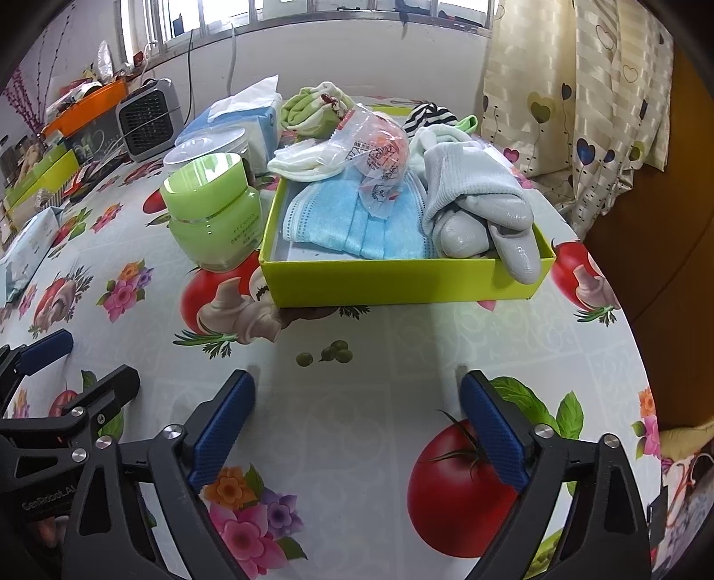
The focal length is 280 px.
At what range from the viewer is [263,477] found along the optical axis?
0.091 meters

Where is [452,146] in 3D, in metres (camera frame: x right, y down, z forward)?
(0.049, -0.077, 0.116)

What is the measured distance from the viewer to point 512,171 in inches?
9.26

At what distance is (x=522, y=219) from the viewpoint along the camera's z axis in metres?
0.099

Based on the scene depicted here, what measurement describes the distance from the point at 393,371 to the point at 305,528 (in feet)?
0.262

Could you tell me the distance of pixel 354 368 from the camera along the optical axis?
0.122 m

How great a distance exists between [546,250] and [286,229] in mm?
143

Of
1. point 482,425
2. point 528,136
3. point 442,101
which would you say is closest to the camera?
point 482,425

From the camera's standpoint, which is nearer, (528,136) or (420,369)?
(420,369)

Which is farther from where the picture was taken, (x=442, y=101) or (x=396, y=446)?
(x=442, y=101)

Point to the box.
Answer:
(401, 278)

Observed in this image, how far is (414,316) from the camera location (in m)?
0.138

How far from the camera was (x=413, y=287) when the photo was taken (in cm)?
12.9

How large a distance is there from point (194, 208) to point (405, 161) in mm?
124

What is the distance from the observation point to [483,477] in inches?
3.50

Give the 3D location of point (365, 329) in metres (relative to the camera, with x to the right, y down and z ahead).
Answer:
(0.005, 0.015, 0.134)

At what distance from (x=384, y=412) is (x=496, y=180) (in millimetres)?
115

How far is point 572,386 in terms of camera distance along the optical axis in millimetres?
109
